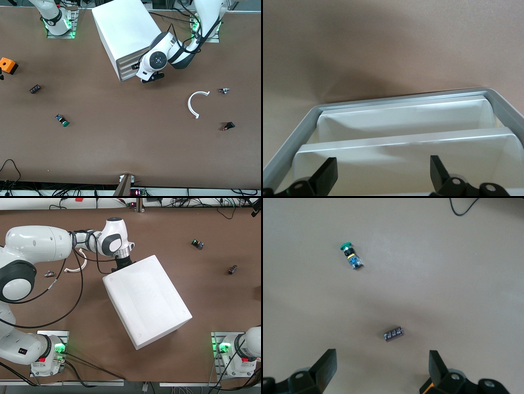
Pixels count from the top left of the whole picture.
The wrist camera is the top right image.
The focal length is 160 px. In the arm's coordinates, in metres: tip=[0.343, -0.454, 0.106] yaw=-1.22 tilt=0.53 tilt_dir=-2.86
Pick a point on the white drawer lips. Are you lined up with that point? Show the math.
White drawer lips: at (405, 143)
Where the gripper would land: (385, 149)
Gap right in the image ≈ 0.022 m
Gap up in the image ≈ 0.008 m
Image right, in the arm's axes = (cos(yaw), sin(yaw)) = (cos(-1.22), sin(-1.22)) = (0.344, -0.939)
Image up, in the arm's axes = (-sin(yaw), cos(yaw)) = (0.939, 0.344)
Move = gap right × image right + gap up × image up = 0.022 × (0.344, -0.939) + 0.008 × (0.939, 0.344) = (0.015, -0.018) m
Goal = tip + move = (0.343, -0.454) + (0.015, -0.018) = (0.358, -0.472) m
Length of the move = √(0.015² + (-0.018)²) = 0.023 m
Lined up (within 0.02 m)? 0.023 ≥ 0.02, so no
